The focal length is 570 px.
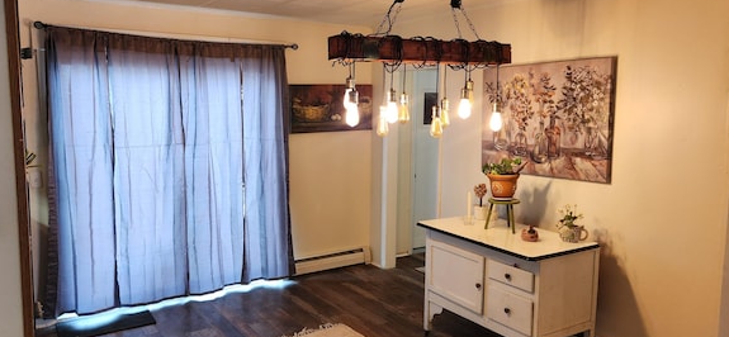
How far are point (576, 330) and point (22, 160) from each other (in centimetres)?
288

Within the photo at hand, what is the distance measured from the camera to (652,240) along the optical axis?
3193 mm

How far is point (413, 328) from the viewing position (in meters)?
3.94

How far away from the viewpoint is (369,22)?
4963 mm

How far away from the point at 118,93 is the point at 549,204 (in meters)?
3.02

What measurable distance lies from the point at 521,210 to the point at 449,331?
0.96m

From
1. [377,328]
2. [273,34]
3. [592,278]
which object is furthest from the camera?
[273,34]

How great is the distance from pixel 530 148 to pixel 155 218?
2716 mm

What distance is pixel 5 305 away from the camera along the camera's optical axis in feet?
5.00

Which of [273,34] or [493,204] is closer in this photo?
[493,204]

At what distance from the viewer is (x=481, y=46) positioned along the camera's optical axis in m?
3.07

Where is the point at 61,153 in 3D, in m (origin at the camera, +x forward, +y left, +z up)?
(3.76, 2.02, 0.10)

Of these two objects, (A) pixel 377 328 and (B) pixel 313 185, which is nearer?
(A) pixel 377 328

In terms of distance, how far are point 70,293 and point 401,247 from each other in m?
3.02

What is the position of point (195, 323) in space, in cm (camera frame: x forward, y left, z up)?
(396, 118, -109)

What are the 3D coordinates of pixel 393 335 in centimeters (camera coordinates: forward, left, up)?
(383, -20, -112)

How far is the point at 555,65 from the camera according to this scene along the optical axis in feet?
11.8

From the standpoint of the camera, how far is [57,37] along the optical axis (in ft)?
12.1

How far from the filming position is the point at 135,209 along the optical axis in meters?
4.09

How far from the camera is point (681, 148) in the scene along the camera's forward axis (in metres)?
3.02

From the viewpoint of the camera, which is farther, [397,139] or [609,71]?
[397,139]

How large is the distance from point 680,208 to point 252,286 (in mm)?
3192

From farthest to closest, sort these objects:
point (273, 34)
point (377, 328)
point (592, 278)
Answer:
point (273, 34)
point (377, 328)
point (592, 278)
